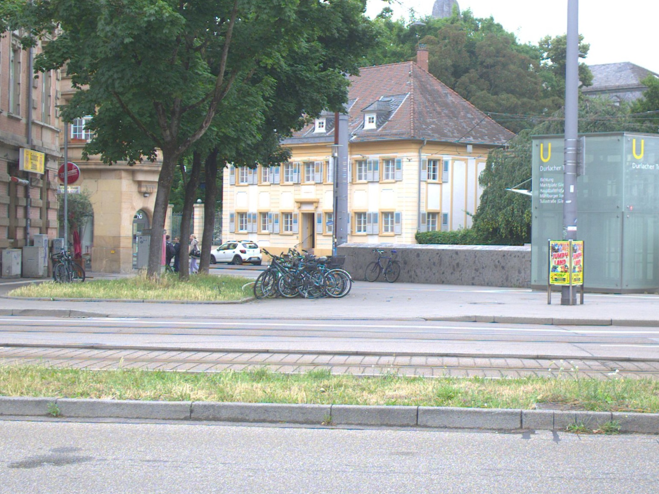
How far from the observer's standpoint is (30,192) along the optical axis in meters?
47.4

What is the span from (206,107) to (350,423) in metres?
23.7

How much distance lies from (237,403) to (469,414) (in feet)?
5.72

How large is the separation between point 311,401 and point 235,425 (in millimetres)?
710

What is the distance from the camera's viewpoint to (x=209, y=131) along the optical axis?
1432 inches

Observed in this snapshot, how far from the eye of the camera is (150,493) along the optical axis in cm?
801

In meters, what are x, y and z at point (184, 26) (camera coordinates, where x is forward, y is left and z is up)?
(28.17, 2.79, 4.21)

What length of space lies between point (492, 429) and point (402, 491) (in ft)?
6.99

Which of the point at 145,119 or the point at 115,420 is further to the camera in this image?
the point at 145,119

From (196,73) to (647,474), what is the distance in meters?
23.8

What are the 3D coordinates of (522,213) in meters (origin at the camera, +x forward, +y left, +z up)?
(79.01, -10.34, 1.79)

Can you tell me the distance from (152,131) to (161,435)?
90.2 feet

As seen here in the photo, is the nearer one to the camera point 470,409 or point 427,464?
point 427,464

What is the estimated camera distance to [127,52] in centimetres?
2977

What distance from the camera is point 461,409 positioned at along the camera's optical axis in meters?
10.7

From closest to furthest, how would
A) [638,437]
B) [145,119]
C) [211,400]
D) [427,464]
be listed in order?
[427,464]
[638,437]
[211,400]
[145,119]

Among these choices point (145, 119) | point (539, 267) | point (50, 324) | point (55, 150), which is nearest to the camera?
point (50, 324)

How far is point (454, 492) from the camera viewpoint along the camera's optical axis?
809 cm

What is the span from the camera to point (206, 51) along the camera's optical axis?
32.5 m

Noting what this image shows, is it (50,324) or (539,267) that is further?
(539,267)

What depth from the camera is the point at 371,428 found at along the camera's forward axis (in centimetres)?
1022

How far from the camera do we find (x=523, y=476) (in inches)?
339

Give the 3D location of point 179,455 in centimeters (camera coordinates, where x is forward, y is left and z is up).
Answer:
(917, 93, -130)
